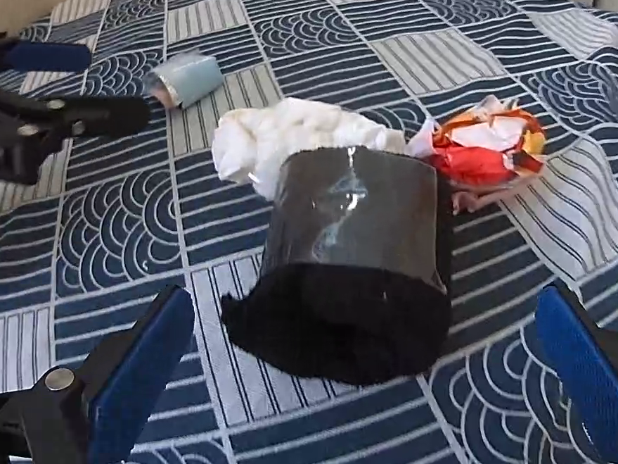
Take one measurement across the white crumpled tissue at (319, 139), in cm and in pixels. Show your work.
Physical size ≈ 7.9 cm
Edges: (213, 164), (384, 125)
Apparent size = sqrt((384 - 213)^2 + (164 - 125)^2) = 175 px
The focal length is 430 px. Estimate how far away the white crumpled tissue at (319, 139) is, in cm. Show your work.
Distance = focal length * physical size / apparent size = 430 * 7.9 / 175 = 19.4 cm
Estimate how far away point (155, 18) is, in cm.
36.7
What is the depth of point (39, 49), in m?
0.199
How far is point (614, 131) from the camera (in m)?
0.236
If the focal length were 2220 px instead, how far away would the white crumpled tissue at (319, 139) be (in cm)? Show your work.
Distance = focal length * physical size / apparent size = 2220 * 7.9 / 175 = 100.2 cm
